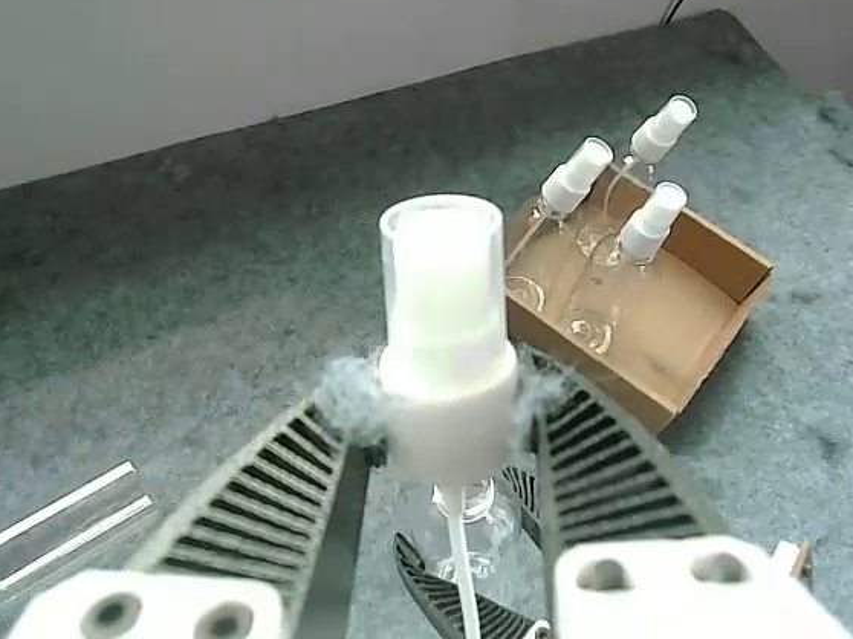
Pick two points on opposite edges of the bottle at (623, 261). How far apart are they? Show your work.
True size: about 4.2 cm
Endpoints: (597, 248), (649, 275)
Apparent size = sqrt((649 - 597)^2 + (275 - 248)^2) = 59 px
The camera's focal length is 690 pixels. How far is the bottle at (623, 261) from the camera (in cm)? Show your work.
Distance = focal length * true size / apparent size = 690 * 4.2 / 59 = 49.1 cm
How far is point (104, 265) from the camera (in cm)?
46.4
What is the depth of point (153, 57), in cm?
45.8
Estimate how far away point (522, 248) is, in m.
0.510
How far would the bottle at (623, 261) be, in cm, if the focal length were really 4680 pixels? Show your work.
Distance = focal length * true size / apparent size = 4680 * 4.2 / 59 = 333.2 cm
